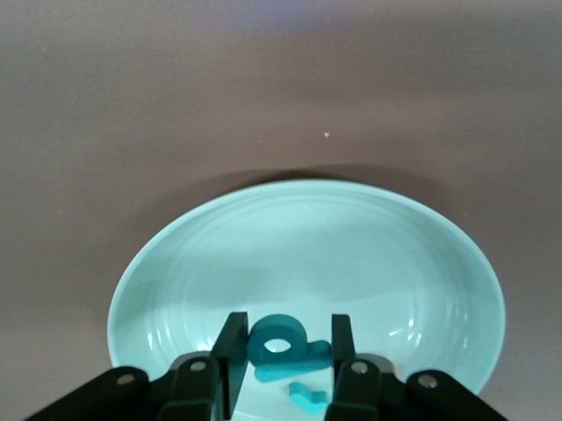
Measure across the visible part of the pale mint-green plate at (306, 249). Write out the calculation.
Physical size ~ 17.2 cm
Opposite edges: (124, 274), (500, 290)
Apparent size = sqrt((500 - 124)**2 + (290 - 274)**2) = 376 px
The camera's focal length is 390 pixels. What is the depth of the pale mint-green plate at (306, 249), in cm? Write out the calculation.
Depth = focal length * physical size / apparent size = 390 * 17.2 / 376 = 17.8 cm
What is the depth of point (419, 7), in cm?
15.3
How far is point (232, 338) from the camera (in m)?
0.137
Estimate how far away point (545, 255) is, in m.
0.209
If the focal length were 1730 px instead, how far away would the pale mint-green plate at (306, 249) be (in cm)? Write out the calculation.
Depth = focal length * physical size / apparent size = 1730 * 17.2 / 376 = 79.1 cm
